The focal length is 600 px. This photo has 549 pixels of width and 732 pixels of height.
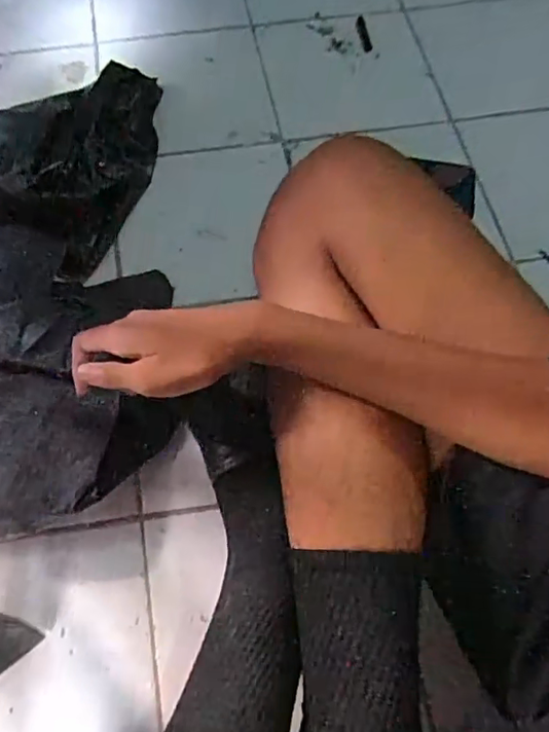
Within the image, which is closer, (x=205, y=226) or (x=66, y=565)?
(x=66, y=565)

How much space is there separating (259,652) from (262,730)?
0.046 meters

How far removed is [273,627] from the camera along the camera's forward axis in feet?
1.352

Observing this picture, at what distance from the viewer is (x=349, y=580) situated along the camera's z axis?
423 millimetres

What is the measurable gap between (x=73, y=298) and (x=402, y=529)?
37.1 cm

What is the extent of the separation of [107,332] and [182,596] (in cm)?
23.1

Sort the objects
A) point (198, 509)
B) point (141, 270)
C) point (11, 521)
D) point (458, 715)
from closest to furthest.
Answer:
point (458, 715), point (11, 521), point (198, 509), point (141, 270)

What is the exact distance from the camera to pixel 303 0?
1.052 m

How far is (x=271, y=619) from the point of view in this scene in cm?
41.4

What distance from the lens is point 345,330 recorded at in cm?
39.4

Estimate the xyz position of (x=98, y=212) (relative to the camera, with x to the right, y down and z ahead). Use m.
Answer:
(-0.185, -0.158, 0.600)

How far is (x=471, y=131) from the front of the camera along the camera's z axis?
2.485 ft

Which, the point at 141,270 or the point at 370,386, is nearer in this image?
the point at 370,386

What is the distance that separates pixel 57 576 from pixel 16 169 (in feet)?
1.285

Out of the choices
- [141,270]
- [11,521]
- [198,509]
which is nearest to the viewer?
[11,521]

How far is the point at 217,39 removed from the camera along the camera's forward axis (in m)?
0.761

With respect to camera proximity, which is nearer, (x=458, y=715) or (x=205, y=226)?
(x=458, y=715)

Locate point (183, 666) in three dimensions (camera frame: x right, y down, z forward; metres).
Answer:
(-0.073, 0.235, 0.453)

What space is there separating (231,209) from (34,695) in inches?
19.32

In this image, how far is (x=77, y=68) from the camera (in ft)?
2.372

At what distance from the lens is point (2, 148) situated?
0.576 meters

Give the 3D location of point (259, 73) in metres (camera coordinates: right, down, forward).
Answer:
(-0.025, -0.379, 0.784)

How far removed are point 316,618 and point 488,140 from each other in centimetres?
61.5
